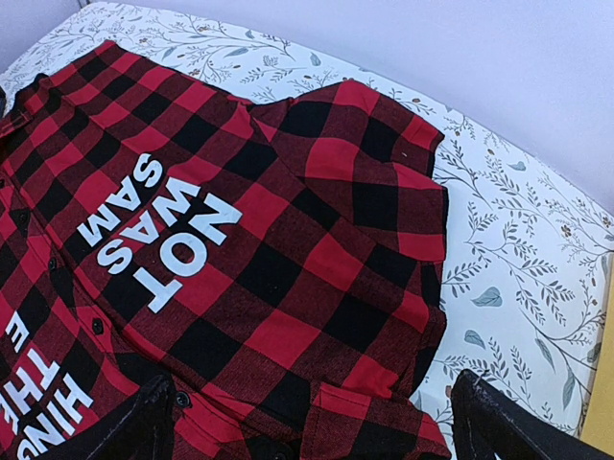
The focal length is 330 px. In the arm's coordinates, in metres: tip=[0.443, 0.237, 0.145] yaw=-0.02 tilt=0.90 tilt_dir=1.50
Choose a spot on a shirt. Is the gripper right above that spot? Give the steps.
Shirt: pixel (201, 235)
Where the gripper would land: (301, 385)
Offset right in the image ≈ -0.077 m
Offset up in the image ≈ 0.110 m
Image right, in the arm's axes = (cos(yaw), sin(yaw)) = (cos(-0.02), sin(-0.02)) = (1.000, -0.020)
Image up, in the arm's axes = (-sin(yaw), cos(yaw)) = (0.020, 1.000)
Move = offset right · image right + offset up · image up = -0.077 · (1.000, -0.020) + 0.110 · (0.020, 1.000) = (-0.075, 0.112) m
New position = tip + move = (0.443, 0.237) + (-0.075, 0.112) = (0.368, 0.349) m
Length of the move = √((-0.075)² + 0.112²) = 0.135 m
Lined up (within 0.02 m)? 0.135 ≥ 0.02, so no
